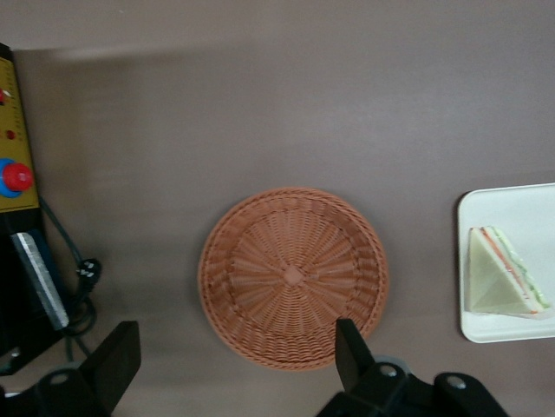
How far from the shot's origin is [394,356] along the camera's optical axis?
1.934 feet

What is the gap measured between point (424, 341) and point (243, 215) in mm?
387

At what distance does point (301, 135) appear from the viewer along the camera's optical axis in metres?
0.546

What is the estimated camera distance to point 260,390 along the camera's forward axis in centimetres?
60.0

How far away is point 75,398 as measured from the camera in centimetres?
9.1

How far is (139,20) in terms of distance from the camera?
1.739 ft

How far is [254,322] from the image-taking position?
56.9cm

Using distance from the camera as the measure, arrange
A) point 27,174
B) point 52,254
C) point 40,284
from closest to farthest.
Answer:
point 40,284 → point 27,174 → point 52,254

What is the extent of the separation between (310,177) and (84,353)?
1.653 ft

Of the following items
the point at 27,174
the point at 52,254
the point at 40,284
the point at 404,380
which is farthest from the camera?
the point at 52,254

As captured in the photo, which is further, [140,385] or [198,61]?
[140,385]

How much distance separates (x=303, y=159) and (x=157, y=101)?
256 millimetres

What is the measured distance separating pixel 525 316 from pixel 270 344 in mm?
419

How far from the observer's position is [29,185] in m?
0.520

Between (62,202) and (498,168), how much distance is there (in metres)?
0.728

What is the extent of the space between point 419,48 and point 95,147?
1.795 ft

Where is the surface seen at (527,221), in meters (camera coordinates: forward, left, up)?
(0.555, -0.412, -0.014)

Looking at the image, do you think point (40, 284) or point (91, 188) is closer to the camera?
point (40, 284)

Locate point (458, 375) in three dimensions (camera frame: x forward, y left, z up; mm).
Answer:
(99, -53, -48)

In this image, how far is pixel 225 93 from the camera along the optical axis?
540 mm

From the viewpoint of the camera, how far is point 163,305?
58.4 cm

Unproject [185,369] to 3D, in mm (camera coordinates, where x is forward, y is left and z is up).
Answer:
(598, 169, -279)

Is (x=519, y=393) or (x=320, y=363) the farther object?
(x=519, y=393)
